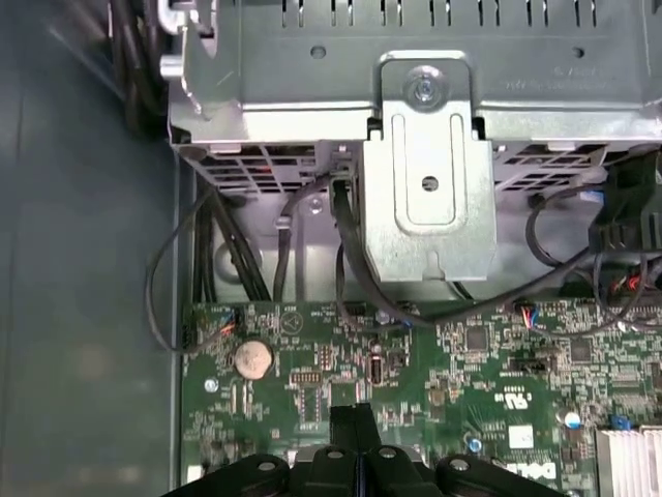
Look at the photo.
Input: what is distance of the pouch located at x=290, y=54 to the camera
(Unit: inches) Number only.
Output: not visible
Input: Of the motherboard located at x=434, y=362 and the surface at x=47, y=378, which has the smaller depth?
Output: surface at x=47, y=378
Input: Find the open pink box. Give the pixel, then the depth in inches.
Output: not in frame
